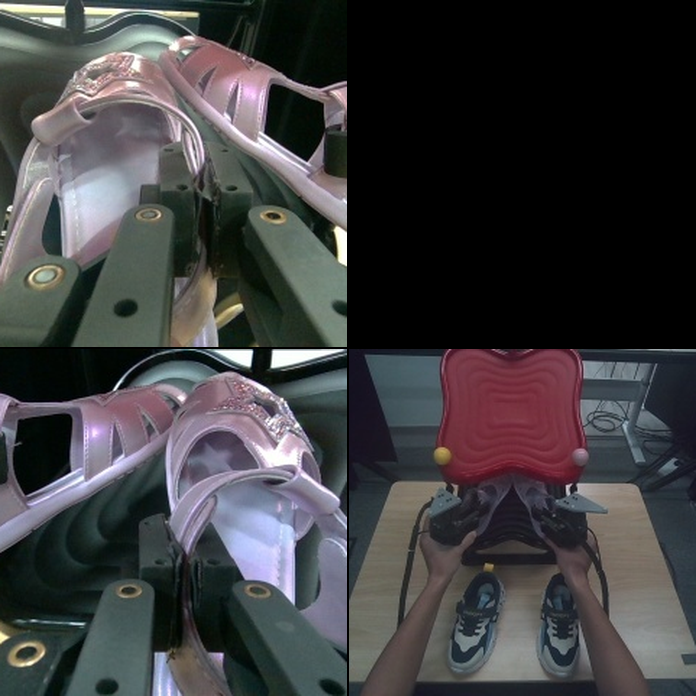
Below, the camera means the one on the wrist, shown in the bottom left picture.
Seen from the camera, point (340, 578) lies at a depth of 11.9 centimeters.
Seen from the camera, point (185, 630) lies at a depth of 8.4 centimeters.
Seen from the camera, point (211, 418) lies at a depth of 11.4 centimeters.
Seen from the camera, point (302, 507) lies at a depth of 13.1 centimeters.
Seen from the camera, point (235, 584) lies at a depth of 7.7 centimeters.
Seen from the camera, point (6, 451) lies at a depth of 14.3 centimeters.
